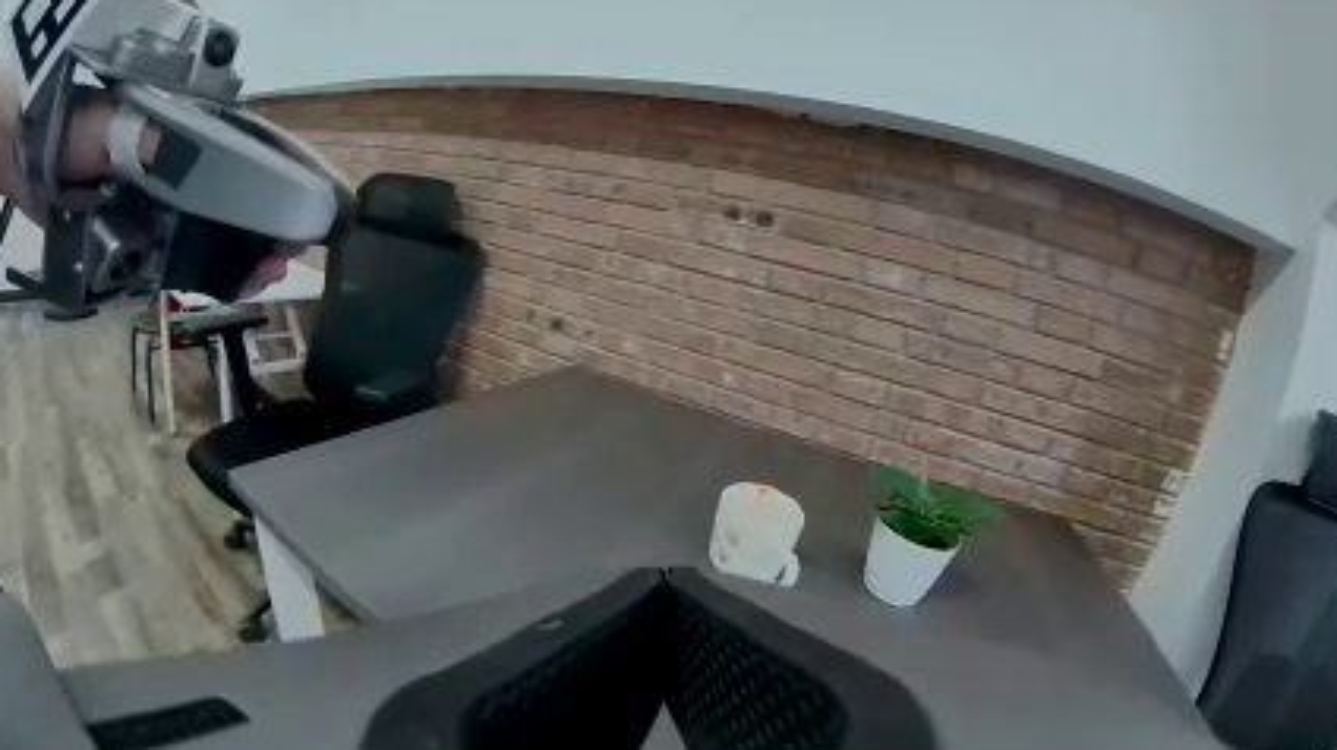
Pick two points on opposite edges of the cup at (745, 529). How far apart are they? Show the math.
Physical size ≈ 9.6 cm
Opposite edges: (713, 523), (797, 540)
Apparent size = sqrt((797 - 713)^2 + (540 - 523)^2) = 86 px
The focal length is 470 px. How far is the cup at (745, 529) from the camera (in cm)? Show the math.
Depth = focal length * physical size / apparent size = 470 * 9.6 / 86 = 52.5 cm
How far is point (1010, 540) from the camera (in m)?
0.712
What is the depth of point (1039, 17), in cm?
63.4
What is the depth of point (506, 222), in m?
1.229
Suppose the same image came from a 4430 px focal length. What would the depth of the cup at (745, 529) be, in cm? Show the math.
Depth = focal length * physical size / apparent size = 4430 * 9.6 / 86 = 494.5 cm
